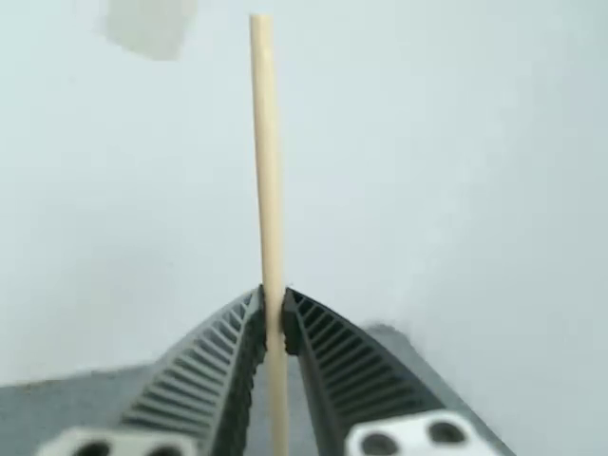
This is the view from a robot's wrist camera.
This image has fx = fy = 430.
<question>I'd like to know which is nearer the camera: the surface at (364, 203) or the surface at (169, 131). Tell me briefly.</question>
<answer>The surface at (169, 131), by the look of it.</answer>
<question>How far is it from the surface at (364, 203) over to the surface at (86, 358)? Tell me briefly.</question>
<answer>Straight line: 38.0 cm.</answer>
<question>Estimate the camera's range to the surface at (86, 358). Tell me briefly.</question>
<answer>The camera is 47.1 cm from the surface at (86, 358).</answer>
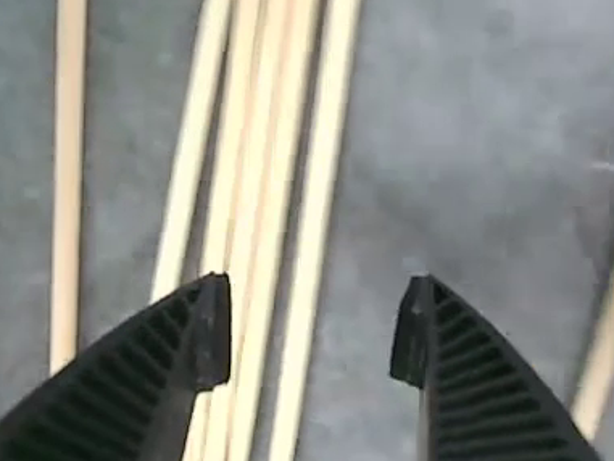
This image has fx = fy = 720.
<question>I'd like to know which is nearer the camera: the surface at (435, 366) or the surface at (74, 249). Tell me briefly.</question>
<answer>The surface at (435, 366), by the look of it.</answer>
<question>How far is it from the surface at (105, 124) over to the surface at (435, 366)? Tell me briefly.</question>
<answer>Straight line: 10.0 cm.</answer>
<question>Estimate the camera's range to the surface at (302, 405). Tell me briefly.</question>
<answer>The camera is 18.6 cm from the surface at (302, 405).</answer>
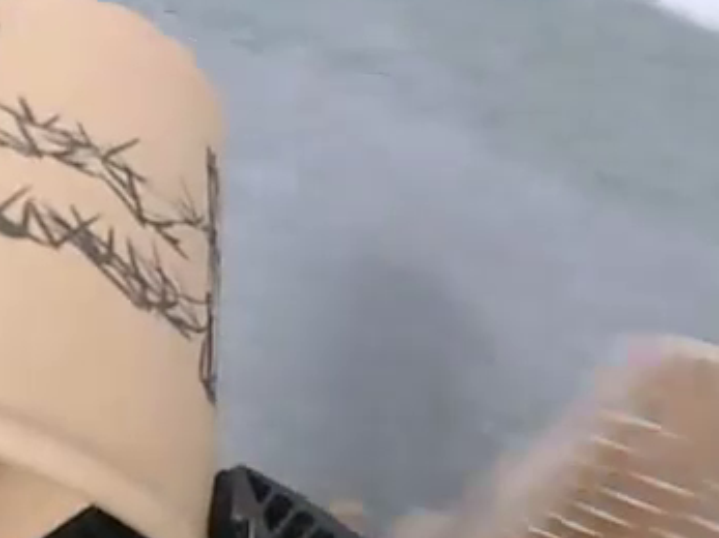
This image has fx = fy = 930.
<question>I'd like to know which is nearer the camera: the surface at (338, 452) or the surface at (643, 433). Tell me briefly.</question>
<answer>The surface at (643, 433), by the look of it.</answer>
<question>How far is it from the surface at (564, 429) over to the surface at (487, 90)? Tell me briefly.</question>
<answer>Straight line: 14.7 cm.</answer>
<question>Estimate the camera's range to the surface at (487, 90). Tell me briefly.</question>
<answer>The camera is 40.1 cm from the surface at (487, 90).</answer>
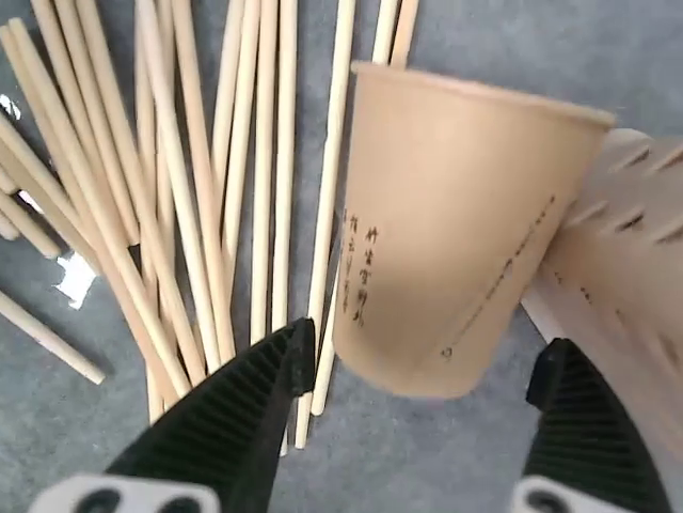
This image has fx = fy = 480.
<question>I'd like to know which is nearer the camera: the surface at (399, 485) or the beige basket at (631, 267). Tell me briefly.</question>
<answer>The beige basket at (631, 267), by the look of it.</answer>
<question>How far is it from the beige basket at (631, 267) over to the tan paper cup at (448, 234)? Tell me briefly.</question>
<answer>Straight line: 4.3 cm.</answer>
<question>Estimate the camera's range to the tan paper cup at (448, 234). Tell me briefly.</question>
<answer>The camera is 12.3 cm from the tan paper cup at (448, 234).</answer>
